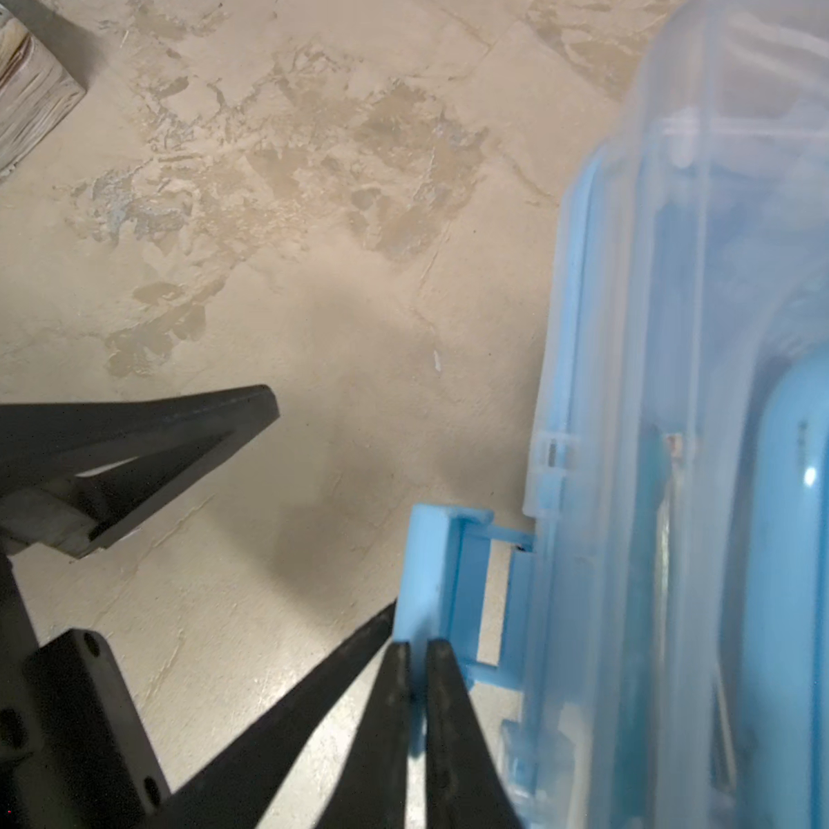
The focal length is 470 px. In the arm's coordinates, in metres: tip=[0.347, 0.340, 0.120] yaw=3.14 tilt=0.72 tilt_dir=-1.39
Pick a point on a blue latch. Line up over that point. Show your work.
Blue latch: at (438, 560)
Going straight down, the gripper lands at: (414, 675)
Error right in the picture ~ 0.005 m
Error up in the picture ~ 0.021 m
Picture right, in the arm's axes = (cos(yaw), sin(yaw)) = (cos(3.14), sin(3.14)) = (-1.000, 0.002)
Picture up, in the arm's axes = (-sin(yaw), cos(yaw)) = (-0.002, -1.000)
Move = error right * picture right + error up * picture up = 0.005 * (-1.000, 0.002) + 0.021 * (-0.002, -1.000) = (-0.005, -0.021) m
Goal = tip + move = (0.347, 0.340) + (-0.005, -0.021) = (0.342, 0.319) m
Distance to move = sqrt((-0.005)**2 + (-0.021)**2) = 0.022 m
Lined up already (within 0.02 m)? 0.022 >= 0.02, so no
